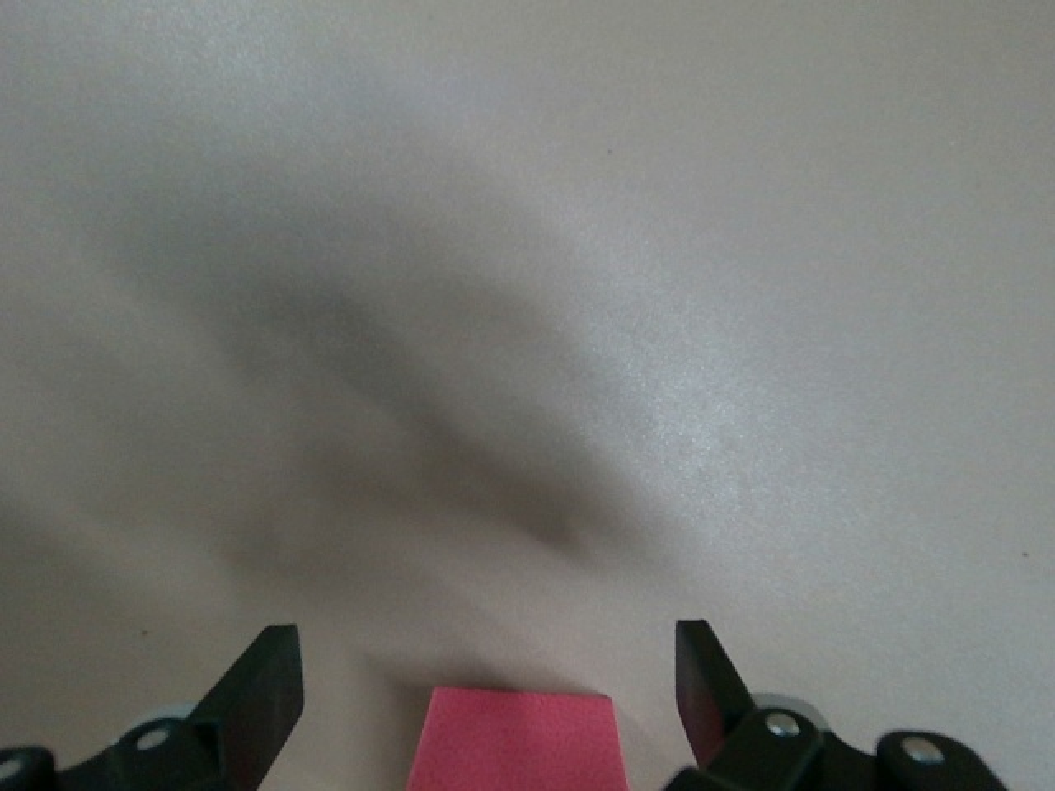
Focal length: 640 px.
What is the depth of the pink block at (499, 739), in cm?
18.9
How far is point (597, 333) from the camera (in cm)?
19.7
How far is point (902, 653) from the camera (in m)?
0.209
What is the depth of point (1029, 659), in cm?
20.9
